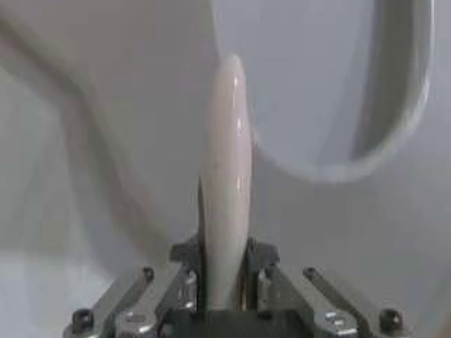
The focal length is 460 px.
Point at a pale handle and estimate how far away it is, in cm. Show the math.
Location: (225, 178)
Edge pixels: (199, 181), (250, 183)
Span in pixels = √((250 - 199)² + (183 - 181)²) = 51 px
True span ≈ 2.1 cm
Distance = focal length · true span / span in pixels = 460 · 2.1 / 51 = 18.9 cm
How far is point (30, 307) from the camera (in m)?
0.247
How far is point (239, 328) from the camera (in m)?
0.136
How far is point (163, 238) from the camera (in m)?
0.294
